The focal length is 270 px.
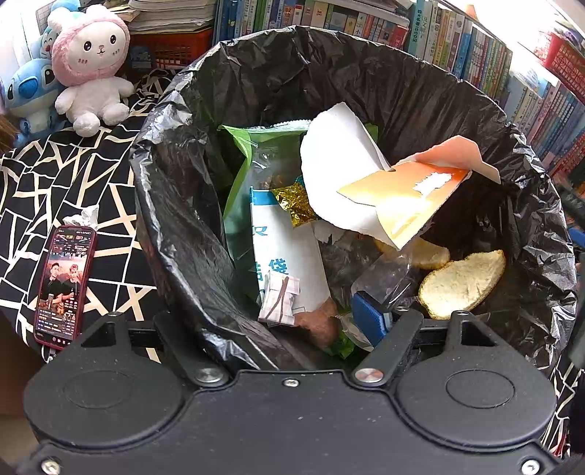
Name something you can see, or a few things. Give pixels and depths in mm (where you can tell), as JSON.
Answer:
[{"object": "phone", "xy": [64, 285], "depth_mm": 251}, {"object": "crumpled tissue", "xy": [82, 217], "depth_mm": 303}, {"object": "black bag", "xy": [190, 227]}, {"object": "orange card", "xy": [402, 197]}]

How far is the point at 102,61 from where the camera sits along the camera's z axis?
329 mm

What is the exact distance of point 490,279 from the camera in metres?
0.163

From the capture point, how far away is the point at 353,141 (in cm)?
23.8

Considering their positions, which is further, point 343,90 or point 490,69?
point 490,69

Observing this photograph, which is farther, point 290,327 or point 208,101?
point 290,327

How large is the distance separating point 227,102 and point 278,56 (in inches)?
2.48

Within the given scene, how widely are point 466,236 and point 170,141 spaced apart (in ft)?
0.767

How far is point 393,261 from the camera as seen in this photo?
0.208 metres

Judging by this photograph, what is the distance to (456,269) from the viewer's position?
0.603 ft

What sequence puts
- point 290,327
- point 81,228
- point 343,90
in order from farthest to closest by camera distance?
point 81,228 > point 343,90 > point 290,327

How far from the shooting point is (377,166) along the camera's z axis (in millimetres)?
241

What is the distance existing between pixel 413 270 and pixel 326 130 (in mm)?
140

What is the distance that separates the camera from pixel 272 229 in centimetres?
22.7

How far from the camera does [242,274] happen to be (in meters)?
0.223

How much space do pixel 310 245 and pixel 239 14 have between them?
447 millimetres

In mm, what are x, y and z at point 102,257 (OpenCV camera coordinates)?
(-233, 32, 288)

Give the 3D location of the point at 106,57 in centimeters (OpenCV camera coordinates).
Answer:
(-32.1, -30.9, 33.1)
